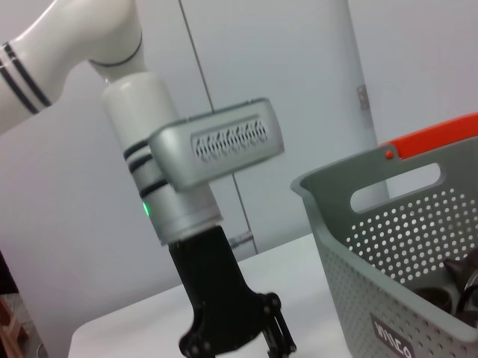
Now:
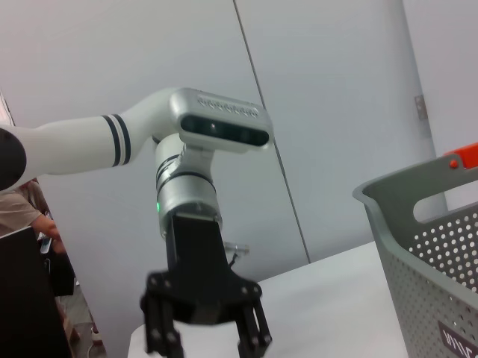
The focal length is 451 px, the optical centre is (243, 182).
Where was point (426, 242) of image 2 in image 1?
[363, 232]
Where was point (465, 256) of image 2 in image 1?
[401, 244]
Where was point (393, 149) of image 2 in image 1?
[337, 139]
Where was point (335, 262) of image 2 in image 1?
[281, 253]
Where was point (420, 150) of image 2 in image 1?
[362, 139]
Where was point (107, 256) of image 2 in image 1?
[45, 253]
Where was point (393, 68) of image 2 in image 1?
[335, 58]
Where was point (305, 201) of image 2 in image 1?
[252, 192]
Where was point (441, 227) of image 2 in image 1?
[377, 217]
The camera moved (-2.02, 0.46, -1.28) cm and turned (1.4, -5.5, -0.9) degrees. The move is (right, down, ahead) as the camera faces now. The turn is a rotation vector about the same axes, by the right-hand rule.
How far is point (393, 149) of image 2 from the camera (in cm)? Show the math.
Match in image 1: (337, 139)
Lens distortion: small
Corrected for the turn = (337, 139) rotated by (-1.4, 5.5, 0.9) degrees = (384, 151)
Disparity in x = 384 - 393 = -9 px, too small to triangulate
Depth by eye ≈ 84.1 cm
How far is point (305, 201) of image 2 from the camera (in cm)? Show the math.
Match in image 1: (252, 192)
Lens distortion: small
Corrected for the turn = (252, 192) rotated by (-1.4, 5.5, 0.9) degrees = (295, 204)
Disparity in x = 295 - 305 = -10 px
Pixels from centre = 295 - 243 = 52 px
Depth = (focal length * move right - pixels from centre * move ahead) / disparity = (451 * (-2.02) - 52 * (-1.28)) / (-10) = (-911.02 - (-66.56)) / (-10) = -844.46 / (-10) = 84.4 cm
